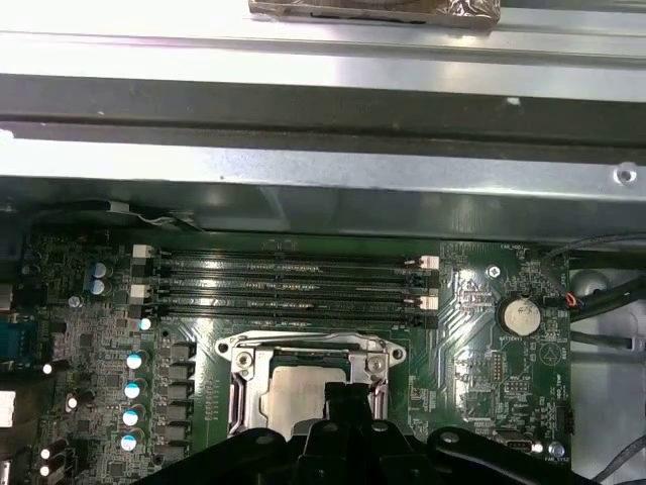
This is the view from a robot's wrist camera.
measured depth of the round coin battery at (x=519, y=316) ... 21.3 cm.
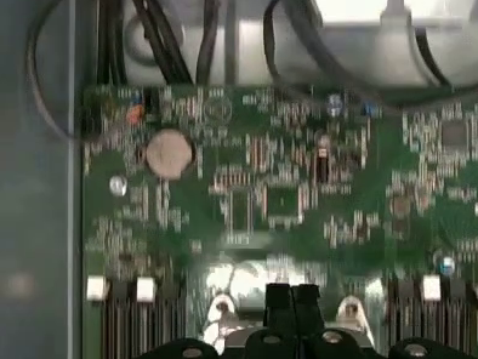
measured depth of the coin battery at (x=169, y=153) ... 20.6 cm.
